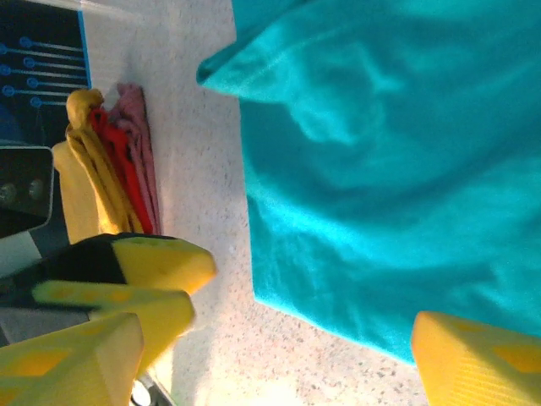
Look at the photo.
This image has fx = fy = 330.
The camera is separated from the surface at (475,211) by 13.8 centimetres.
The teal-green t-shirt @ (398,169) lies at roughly 16.4 centimetres from the camera.
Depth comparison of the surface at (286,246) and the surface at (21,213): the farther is the surface at (286,246).
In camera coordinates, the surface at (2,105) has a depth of 60.3 centimetres.
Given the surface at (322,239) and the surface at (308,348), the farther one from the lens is the surface at (308,348).
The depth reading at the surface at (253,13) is 22.5 centimetres.
